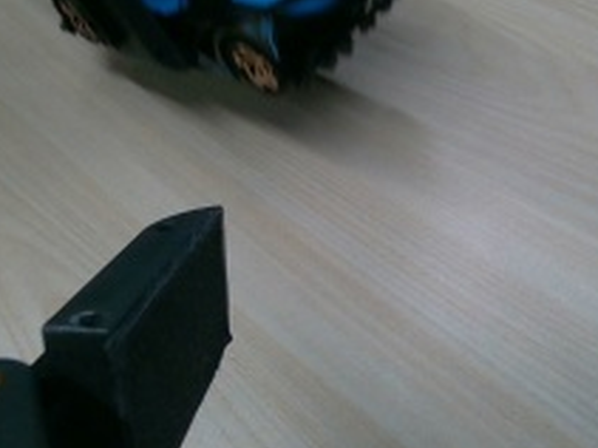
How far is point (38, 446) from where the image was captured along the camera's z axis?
0.058 meters

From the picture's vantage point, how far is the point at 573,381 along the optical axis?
15.1 centimetres

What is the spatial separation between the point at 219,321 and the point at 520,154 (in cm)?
13.7

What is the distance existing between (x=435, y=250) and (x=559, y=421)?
0.059 meters

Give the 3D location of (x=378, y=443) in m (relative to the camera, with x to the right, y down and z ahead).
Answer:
(0.020, 0.055, 0.154)

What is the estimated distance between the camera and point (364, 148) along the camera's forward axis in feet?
0.701

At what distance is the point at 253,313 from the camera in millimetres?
184

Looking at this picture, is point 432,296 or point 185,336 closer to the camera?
point 185,336

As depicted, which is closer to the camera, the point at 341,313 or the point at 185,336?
the point at 185,336

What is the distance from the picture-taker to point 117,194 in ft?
0.738

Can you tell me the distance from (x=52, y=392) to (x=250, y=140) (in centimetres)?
16.5

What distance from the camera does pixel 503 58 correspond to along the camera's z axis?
0.744 feet

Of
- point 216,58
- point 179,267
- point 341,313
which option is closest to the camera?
point 179,267

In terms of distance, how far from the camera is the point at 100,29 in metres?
0.223

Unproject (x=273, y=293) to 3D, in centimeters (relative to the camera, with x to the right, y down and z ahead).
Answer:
(-0.7, 2.1, 18.7)

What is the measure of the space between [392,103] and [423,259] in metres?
0.070

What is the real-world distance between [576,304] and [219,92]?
157mm

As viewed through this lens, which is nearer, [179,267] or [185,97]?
[179,267]

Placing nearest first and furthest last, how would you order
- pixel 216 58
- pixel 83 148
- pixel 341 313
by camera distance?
pixel 341 313 → pixel 216 58 → pixel 83 148

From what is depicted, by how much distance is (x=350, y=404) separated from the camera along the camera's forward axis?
161 mm

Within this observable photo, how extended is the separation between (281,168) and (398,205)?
0.045 metres

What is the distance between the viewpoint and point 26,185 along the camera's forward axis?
0.778 feet

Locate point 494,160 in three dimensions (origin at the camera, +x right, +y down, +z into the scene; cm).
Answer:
(6.5, -2.1, 19.8)
